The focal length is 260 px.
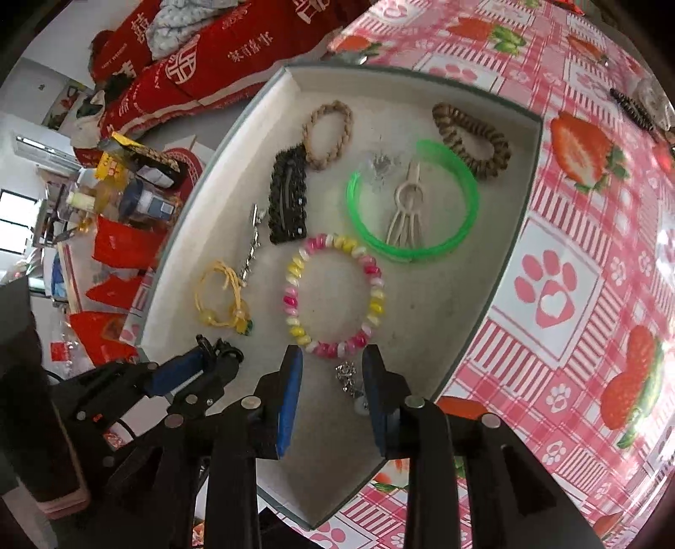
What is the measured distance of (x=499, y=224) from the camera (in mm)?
118

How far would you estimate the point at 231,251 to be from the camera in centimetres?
18.9

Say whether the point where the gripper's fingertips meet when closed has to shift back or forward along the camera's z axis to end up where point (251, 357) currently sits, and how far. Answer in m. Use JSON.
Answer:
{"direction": "forward", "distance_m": 0.040}

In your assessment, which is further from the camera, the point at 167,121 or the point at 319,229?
the point at 167,121

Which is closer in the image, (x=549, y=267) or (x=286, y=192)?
(x=549, y=267)

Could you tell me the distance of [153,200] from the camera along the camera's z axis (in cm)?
45.5

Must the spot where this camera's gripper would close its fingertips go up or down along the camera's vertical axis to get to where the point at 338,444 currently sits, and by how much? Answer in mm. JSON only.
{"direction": "down", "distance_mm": 60}

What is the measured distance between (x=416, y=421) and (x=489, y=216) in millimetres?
116

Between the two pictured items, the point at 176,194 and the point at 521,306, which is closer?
the point at 521,306

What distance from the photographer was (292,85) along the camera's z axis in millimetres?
179

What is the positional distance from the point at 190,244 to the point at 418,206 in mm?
177

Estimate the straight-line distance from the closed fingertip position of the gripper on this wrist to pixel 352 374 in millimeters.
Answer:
21

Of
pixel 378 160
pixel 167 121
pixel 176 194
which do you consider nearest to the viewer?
pixel 378 160

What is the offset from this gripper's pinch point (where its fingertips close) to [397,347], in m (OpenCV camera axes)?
(0.035, -0.004, 0.007)

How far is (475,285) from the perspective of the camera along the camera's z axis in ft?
0.40

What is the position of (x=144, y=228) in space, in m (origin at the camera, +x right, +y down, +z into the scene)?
(-0.427, -0.137, 0.472)

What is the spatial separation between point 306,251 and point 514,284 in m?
0.13

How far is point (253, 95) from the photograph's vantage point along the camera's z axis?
35.33 inches

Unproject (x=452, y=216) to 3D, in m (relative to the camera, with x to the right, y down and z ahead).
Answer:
(0.069, -0.040, 0.131)

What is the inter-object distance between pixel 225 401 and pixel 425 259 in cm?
17.2

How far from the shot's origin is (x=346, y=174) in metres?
0.16

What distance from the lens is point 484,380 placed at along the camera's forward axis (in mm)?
121

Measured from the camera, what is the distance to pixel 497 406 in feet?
0.38

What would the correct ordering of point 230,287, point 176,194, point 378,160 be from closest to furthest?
point 378,160, point 230,287, point 176,194

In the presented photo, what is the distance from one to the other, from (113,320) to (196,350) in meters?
0.45

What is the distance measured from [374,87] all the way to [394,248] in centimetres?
12.9

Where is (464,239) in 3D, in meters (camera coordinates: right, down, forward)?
(0.073, -0.027, 0.127)
